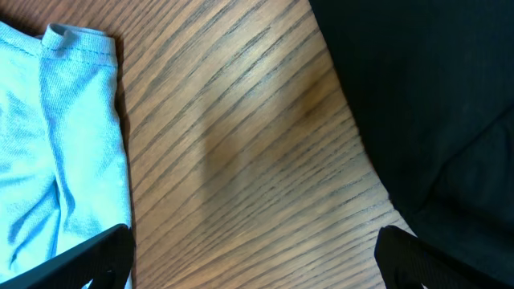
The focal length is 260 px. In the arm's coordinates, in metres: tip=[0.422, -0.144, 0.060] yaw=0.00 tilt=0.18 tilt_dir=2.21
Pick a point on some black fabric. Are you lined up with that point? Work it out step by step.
Black fabric: pixel (422, 51)
Spot straight below the gripper: (266, 170)
Gap right in the image ≈ 0.075 m
Gap up in the image ≈ 0.069 m
Image right, in the arm's axes = (cos(yaw), sin(yaw)) = (cos(0.00), sin(0.00)) = (1.000, 0.000)
Image up, in the arm's axes = (-sin(yaw), cos(yaw)) = (0.000, 1.000)
Move = gap right × image right + gap up × image up = 0.075 × (1.000, 0.000) + 0.069 × (0.000, 1.000) = (0.075, 0.069) m
Target = tip + move = (0.422, -0.144) + (0.075, 0.069) = (0.497, -0.075) m
Length of the move = √(0.075² + 0.069²) = 0.102 m
Lined up (within 0.02 m)? 0.102 ≥ 0.02, so no
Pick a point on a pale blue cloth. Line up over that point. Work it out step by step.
Pale blue cloth: pixel (65, 197)
Spot straight below the gripper: (266, 170)
Gap right in the image ≈ -0.137 m
Gap up in the image ≈ -0.026 m
Image right, in the arm's axes = (cos(yaw), sin(yaw)) = (cos(0.00), sin(0.00)) = (1.000, 0.000)
Image up, in the arm's axes = (-sin(yaw), cos(yaw)) = (0.000, 1.000)
Move = gap right × image right + gap up × image up = -0.137 × (1.000, 0.000) + (-0.026) × (0.000, 1.000) = (-0.137, -0.026) m
Target = tip + move = (0.422, -0.144) + (-0.137, -0.026) = (0.285, -0.170) m
Length of the move = √((-0.137)² + (-0.026)²) = 0.139 m
Already lined up (within 0.02 m)? 0.139 ≥ 0.02, so no
